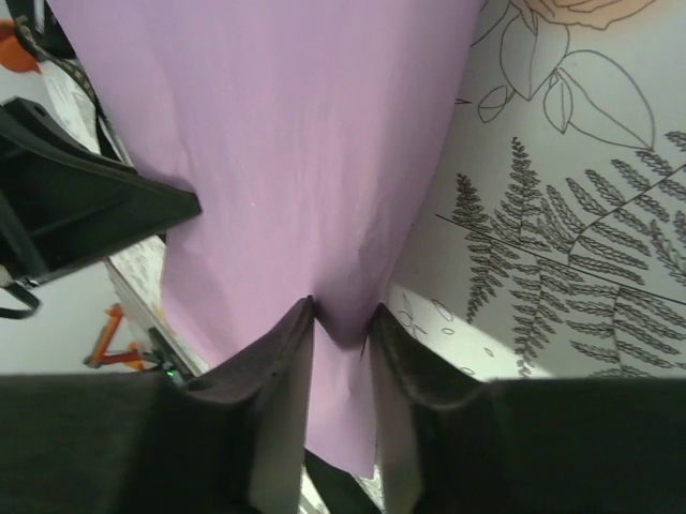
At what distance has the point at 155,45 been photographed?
0.608 ft

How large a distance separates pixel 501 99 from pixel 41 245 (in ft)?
0.721

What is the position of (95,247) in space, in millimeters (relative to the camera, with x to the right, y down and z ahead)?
(-130, -4, 219)

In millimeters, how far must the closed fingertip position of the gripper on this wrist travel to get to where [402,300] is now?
24

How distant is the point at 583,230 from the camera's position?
3.83 inches

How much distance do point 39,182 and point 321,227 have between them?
0.509ft

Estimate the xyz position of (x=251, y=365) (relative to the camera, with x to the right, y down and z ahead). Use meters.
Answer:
(-0.019, 0.023, 0.087)

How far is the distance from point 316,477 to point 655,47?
1.024 ft

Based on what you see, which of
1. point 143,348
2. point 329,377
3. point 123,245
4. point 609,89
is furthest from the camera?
point 143,348

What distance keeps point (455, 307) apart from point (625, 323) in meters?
0.050

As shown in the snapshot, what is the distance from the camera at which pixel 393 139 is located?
0.113 metres

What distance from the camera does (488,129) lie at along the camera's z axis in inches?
4.13

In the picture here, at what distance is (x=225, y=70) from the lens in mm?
165

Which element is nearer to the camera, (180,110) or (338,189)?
(338,189)

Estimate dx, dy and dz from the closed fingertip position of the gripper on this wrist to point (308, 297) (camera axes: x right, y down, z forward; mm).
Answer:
(-12, -3, 12)

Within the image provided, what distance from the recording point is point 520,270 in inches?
4.48

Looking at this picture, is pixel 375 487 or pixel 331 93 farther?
pixel 375 487

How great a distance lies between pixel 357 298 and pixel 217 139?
0.101 m

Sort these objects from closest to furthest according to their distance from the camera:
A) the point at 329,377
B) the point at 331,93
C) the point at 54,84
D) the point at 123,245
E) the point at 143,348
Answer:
1. the point at 331,93
2. the point at 329,377
3. the point at 123,245
4. the point at 54,84
5. the point at 143,348

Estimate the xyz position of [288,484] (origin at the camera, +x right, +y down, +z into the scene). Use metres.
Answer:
(-0.011, 0.047, 0.085)

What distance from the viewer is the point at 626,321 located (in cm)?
9.8

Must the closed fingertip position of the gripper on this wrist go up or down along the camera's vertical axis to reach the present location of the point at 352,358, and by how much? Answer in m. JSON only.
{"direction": "down", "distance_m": 0.021}

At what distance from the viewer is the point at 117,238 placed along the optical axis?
0.220 meters

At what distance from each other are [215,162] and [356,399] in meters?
0.126

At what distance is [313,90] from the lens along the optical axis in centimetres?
13.3

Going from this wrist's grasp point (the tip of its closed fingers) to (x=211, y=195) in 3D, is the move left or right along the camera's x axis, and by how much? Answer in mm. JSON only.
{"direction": "left", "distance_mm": 66}

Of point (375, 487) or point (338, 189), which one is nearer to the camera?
point (338, 189)
